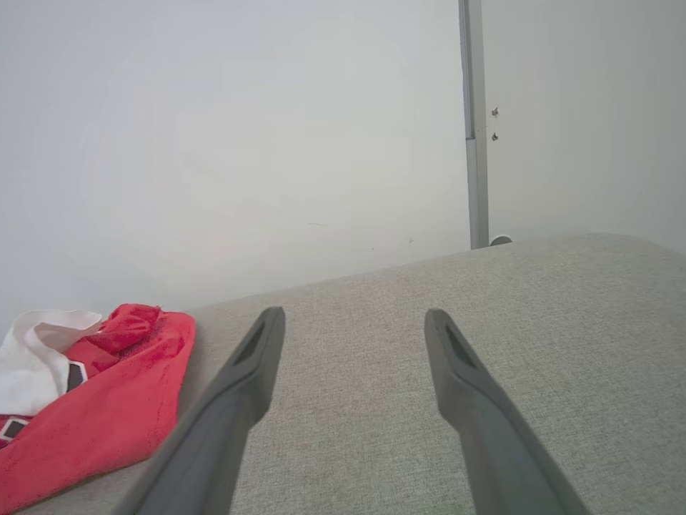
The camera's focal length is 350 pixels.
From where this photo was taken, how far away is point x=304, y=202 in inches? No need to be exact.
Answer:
21 inches or so.
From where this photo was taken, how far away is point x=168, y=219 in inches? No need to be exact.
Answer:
20 inches or so.
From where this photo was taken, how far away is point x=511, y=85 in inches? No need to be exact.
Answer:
20 inches or so.
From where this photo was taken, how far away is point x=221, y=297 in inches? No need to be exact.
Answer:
22 inches or so.
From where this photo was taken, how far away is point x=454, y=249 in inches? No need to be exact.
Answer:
23 inches or so.
